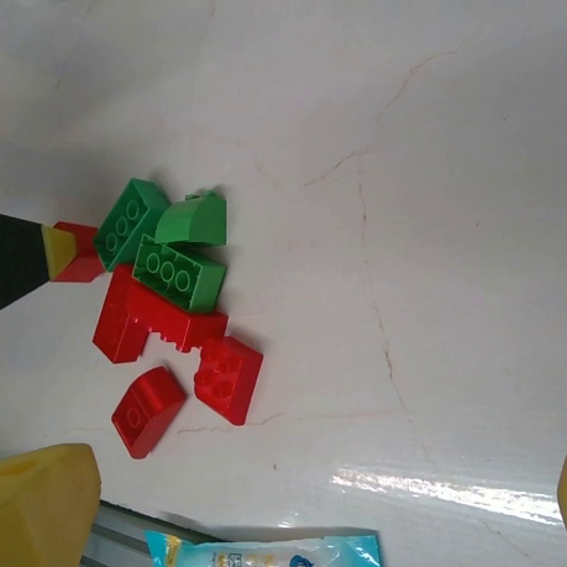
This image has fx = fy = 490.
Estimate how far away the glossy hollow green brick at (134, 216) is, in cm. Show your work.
Actual size ≈ 6.9 cm
Endpoints: (104, 264), (155, 185)
Size in pixels = √((155 − 104)² + (264 − 185)²) = 94 px
Distance from the camera = focal length × actual size / size in pixels = 490 × 6.9 / 94 = 36.0 cm
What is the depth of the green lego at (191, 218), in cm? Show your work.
Actual size ≈ 3.9 cm
Endpoints: (161, 218), (225, 218)
Size in pixels = 225 − 161 = 64 px
Distance from the camera = focal length × actual size / size in pixels = 490 × 3.9 / 64 = 29.9 cm
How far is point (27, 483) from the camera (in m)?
0.074
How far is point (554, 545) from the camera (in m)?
0.201
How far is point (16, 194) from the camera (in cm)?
47.4
